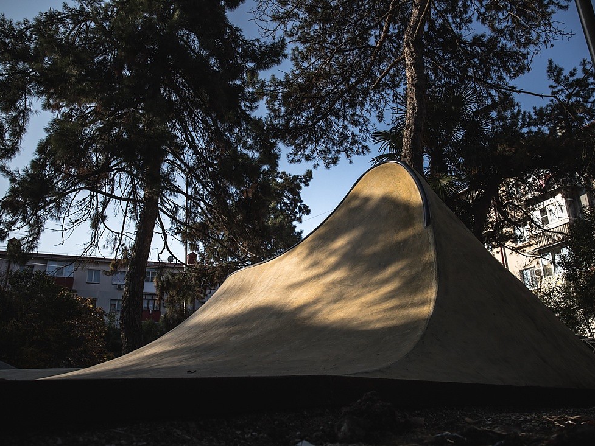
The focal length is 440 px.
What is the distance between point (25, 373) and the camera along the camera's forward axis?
19.2 ft

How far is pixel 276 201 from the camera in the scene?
11603 mm

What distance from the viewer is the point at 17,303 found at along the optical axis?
56.6ft

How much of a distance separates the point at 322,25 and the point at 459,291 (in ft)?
25.7

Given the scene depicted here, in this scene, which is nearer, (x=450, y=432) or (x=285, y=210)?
(x=450, y=432)

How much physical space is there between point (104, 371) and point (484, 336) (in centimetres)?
327

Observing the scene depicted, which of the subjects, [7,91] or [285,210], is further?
[285,210]

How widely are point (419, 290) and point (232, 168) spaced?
274 inches

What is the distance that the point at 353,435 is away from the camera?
2.02 metres

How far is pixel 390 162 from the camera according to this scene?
5.95 metres

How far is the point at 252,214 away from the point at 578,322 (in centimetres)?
992

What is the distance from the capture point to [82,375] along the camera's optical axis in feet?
11.3

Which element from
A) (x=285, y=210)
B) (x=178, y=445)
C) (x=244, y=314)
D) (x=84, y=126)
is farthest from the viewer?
(x=285, y=210)

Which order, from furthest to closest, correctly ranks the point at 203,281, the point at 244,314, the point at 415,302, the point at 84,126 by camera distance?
1. the point at 203,281
2. the point at 84,126
3. the point at 244,314
4. the point at 415,302

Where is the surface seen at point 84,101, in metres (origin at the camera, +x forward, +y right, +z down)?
(9.74, -4.73, -2.71)

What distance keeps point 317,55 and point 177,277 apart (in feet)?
24.4

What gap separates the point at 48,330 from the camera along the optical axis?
16787 mm

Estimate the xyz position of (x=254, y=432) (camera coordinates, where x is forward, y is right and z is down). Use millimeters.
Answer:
(2204, -215, 1056)

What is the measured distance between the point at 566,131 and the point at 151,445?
12648 mm

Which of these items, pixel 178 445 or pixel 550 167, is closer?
pixel 178 445

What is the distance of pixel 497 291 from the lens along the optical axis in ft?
14.3

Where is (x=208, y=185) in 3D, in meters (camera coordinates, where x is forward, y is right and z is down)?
(11.23, -2.28, -0.97)

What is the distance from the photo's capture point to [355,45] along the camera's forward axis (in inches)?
408
